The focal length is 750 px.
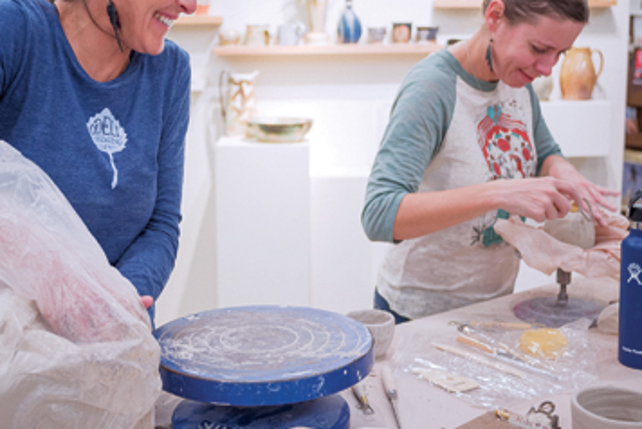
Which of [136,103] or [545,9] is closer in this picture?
[136,103]

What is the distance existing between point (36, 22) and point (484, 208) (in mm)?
881

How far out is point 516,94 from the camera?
1823 mm

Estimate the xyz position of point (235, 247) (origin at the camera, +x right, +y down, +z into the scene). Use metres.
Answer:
(-0.42, 0.16, 3.68)

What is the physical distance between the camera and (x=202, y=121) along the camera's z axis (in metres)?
3.99

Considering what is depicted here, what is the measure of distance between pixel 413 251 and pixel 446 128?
11.6 inches

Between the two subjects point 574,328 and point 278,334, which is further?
point 574,328

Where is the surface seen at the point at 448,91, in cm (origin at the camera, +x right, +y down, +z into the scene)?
(28, -27, 165)

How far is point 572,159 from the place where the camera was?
412 cm

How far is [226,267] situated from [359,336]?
103 inches

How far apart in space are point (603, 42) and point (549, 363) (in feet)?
10.3

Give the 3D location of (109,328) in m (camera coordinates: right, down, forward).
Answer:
(-0.24, 0.13, 0.86)

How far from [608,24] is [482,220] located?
2750 mm

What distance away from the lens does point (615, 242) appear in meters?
1.70

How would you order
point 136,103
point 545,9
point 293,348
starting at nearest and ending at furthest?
point 293,348
point 136,103
point 545,9

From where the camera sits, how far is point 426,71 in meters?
1.67

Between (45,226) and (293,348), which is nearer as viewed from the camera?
(45,226)

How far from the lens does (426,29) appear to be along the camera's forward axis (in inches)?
151

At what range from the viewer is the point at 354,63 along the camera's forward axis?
4008 mm

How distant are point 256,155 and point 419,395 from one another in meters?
2.50

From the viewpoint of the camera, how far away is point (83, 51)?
1.25m

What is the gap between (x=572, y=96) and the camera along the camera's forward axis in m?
3.92

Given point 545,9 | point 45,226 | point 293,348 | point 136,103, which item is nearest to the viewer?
point 45,226
